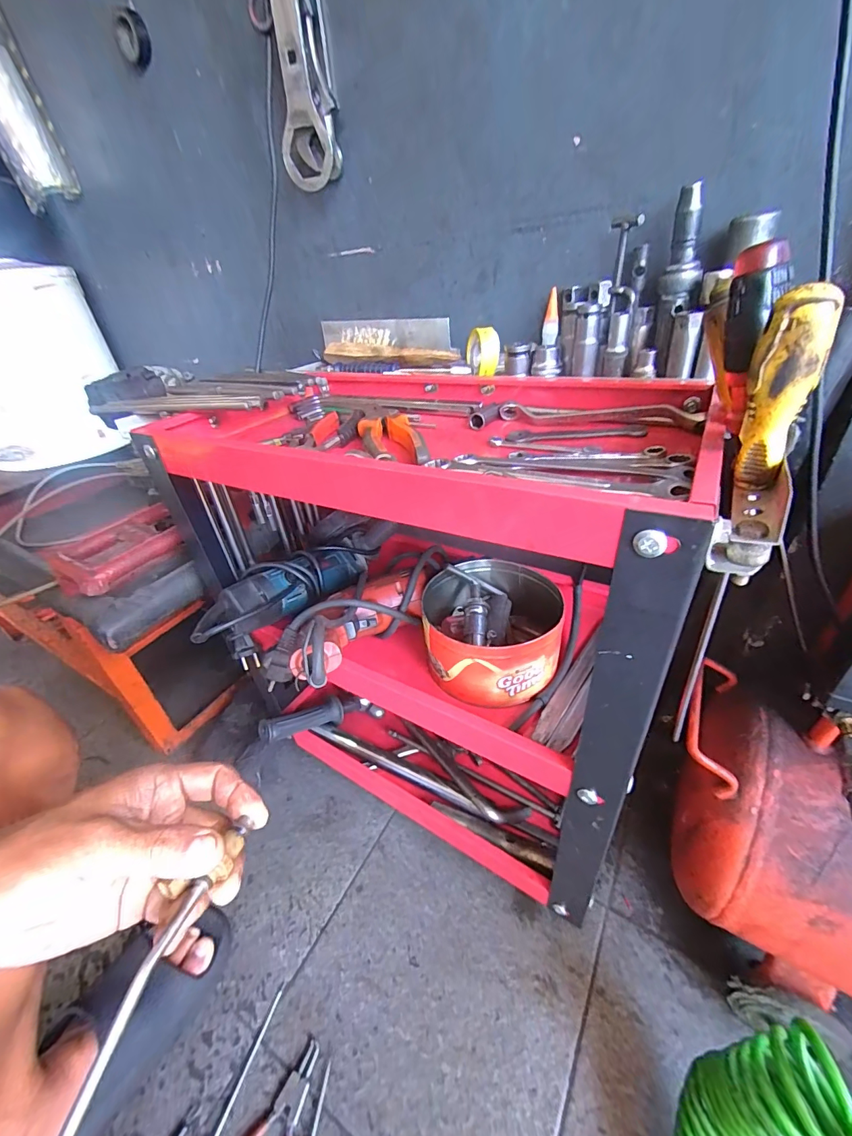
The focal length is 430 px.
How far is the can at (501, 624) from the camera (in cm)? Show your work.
Edges: (492, 558), (492, 708)
True size ≈ 16.7 cm
Size in the image = 708 − 558 = 150 px
Depth = focal length × true size / size in the image = 430 × 16.7 / 150 = 47.9 cm
